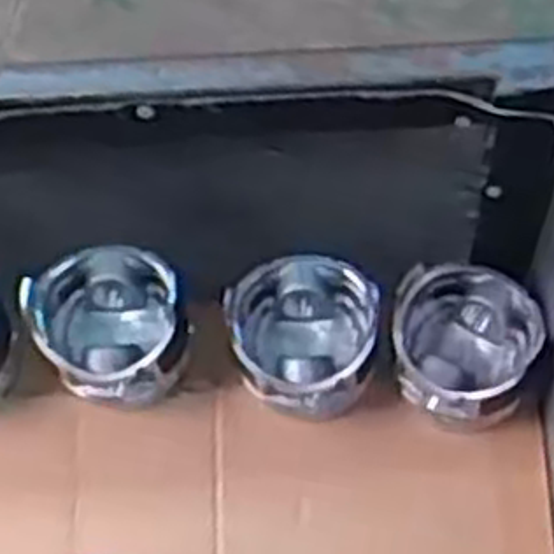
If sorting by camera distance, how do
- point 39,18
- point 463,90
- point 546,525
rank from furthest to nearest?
point 39,18 → point 546,525 → point 463,90

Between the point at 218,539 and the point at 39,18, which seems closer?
the point at 218,539

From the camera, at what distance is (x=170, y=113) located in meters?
0.569

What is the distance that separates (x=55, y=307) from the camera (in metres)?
0.737

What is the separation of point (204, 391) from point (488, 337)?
0.179 meters

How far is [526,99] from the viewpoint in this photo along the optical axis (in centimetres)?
55.2

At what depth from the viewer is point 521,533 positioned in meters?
0.684

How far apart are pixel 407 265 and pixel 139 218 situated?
6.44 inches

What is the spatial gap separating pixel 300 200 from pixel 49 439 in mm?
213

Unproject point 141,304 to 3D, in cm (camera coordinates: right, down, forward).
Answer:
(-8.3, 1.7, 74.1)

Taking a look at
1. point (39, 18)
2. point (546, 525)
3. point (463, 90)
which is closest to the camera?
point (463, 90)

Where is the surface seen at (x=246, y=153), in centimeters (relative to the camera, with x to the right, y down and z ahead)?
(-1.5, -6.2, 61.2)

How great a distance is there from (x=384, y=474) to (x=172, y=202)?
0.205m

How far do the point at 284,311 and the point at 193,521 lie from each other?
13.9cm

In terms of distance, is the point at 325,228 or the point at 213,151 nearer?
the point at 213,151

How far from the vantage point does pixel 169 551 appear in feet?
2.277

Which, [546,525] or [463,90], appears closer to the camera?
[463,90]

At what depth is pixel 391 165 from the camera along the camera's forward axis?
62.0cm

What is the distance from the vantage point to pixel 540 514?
687mm

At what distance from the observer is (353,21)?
140.1 cm

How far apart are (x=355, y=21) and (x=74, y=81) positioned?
2.889 ft

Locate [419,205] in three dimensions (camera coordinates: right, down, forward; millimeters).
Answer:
(79, -39, 658)

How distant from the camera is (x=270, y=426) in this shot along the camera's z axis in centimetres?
72.0
